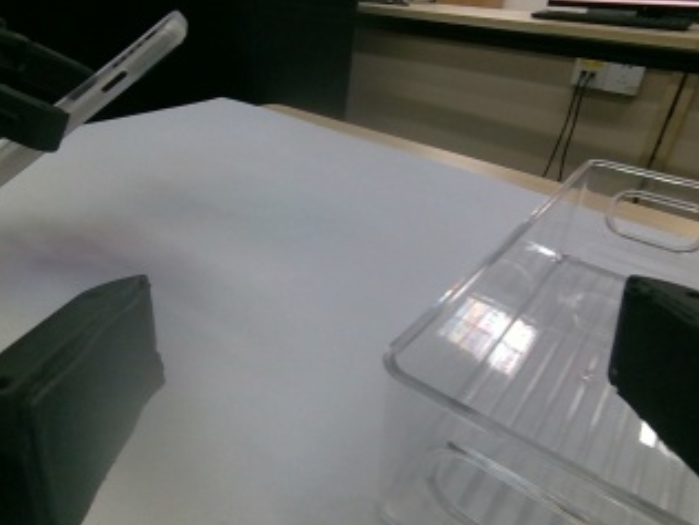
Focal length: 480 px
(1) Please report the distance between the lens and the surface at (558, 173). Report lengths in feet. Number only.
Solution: 5.0
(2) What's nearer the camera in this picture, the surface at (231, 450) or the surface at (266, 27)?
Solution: surface at (231, 450)
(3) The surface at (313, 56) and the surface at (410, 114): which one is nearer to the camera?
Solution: surface at (313, 56)
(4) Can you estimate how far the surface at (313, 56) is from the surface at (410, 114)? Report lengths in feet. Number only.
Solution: 1.7
